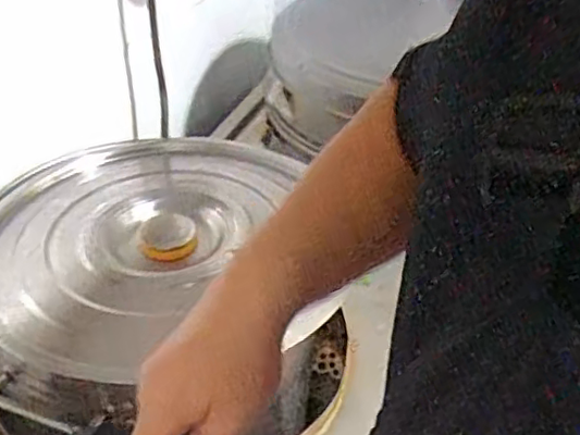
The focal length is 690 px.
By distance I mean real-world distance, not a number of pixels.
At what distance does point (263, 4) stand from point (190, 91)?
24.8 centimetres

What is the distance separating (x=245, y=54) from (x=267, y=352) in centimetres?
126.3

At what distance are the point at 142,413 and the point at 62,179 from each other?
0.50 meters

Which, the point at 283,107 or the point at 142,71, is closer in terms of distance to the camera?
the point at 283,107

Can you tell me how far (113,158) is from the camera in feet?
2.90

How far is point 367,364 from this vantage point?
2.535ft

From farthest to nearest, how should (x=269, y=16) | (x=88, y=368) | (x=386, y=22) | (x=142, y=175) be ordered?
(x=269, y=16) → (x=386, y=22) → (x=142, y=175) → (x=88, y=368)

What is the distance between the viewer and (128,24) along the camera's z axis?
3.984 feet

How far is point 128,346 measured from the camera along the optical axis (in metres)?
0.61

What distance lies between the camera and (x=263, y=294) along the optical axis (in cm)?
42.2

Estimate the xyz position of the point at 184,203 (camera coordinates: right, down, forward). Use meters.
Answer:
(-0.124, -0.016, 0.802)

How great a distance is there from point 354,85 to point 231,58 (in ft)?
1.79

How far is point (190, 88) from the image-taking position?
4.984ft

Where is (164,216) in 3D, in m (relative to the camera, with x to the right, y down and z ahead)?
(-0.143, -0.001, 0.781)

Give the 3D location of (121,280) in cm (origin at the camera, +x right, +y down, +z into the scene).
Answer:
(-16.9, 6.3, 68.3)

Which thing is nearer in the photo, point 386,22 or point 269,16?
point 386,22

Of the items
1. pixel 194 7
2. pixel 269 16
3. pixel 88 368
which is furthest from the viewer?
pixel 269 16

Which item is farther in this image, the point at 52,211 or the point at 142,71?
the point at 142,71

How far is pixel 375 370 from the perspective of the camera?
30.05 inches

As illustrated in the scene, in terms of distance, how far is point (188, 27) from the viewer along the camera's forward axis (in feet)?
4.54

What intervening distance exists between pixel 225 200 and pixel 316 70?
382 millimetres

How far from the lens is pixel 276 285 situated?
42.3 cm

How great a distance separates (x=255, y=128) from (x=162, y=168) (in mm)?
548
